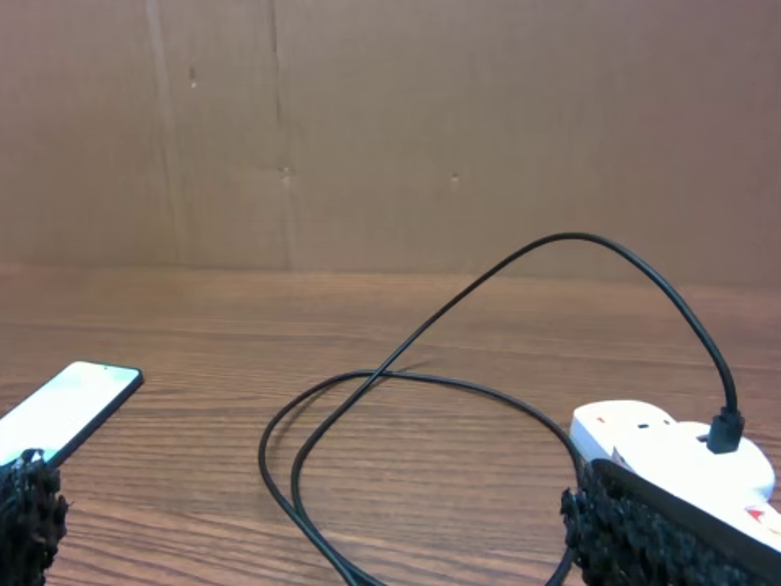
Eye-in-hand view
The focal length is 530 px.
closer_to_gripper the black plug or the phone: The black plug
